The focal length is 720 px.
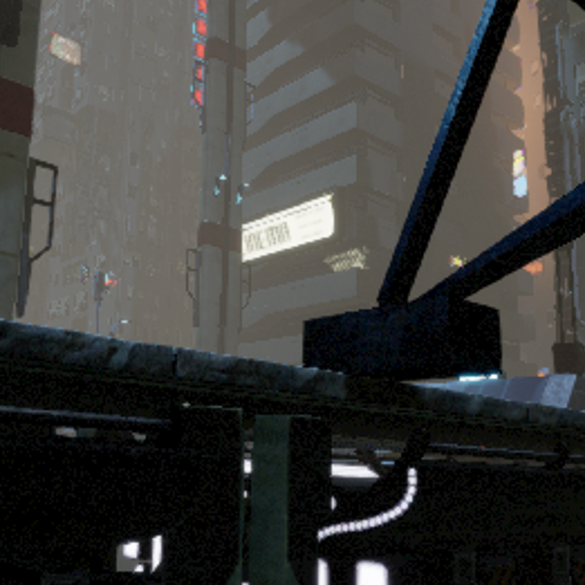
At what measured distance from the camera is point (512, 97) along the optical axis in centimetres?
5155

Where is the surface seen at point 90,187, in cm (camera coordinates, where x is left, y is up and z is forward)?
(1757, 906, 5999)

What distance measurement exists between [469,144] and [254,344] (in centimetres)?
1811

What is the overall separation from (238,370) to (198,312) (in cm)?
2831

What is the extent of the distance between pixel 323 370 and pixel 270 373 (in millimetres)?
326

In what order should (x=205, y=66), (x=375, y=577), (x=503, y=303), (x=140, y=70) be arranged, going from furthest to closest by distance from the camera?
(x=140, y=70) > (x=503, y=303) > (x=205, y=66) > (x=375, y=577)

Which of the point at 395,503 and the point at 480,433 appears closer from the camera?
the point at 395,503

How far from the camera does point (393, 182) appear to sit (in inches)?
1596

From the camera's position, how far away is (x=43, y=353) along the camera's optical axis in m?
2.25

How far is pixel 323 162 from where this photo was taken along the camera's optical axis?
4203cm

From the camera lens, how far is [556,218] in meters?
2.89

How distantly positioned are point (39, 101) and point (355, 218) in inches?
1774

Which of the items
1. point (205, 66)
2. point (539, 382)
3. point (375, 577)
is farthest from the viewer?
point (205, 66)

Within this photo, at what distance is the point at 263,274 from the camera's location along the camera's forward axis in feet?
141

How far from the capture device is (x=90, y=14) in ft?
209

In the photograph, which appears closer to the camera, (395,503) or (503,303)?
(395,503)

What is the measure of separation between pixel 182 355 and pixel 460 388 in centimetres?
1775

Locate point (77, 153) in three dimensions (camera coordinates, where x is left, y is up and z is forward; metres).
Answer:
(19.55, 12.49, 62.54)

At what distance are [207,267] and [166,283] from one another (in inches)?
1313

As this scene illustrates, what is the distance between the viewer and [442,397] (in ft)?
12.5

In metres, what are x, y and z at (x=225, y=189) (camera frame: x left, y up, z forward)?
(3.26, 4.64, 32.73)

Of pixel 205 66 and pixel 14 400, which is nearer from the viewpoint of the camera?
pixel 14 400

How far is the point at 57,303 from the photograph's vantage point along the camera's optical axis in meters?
65.9
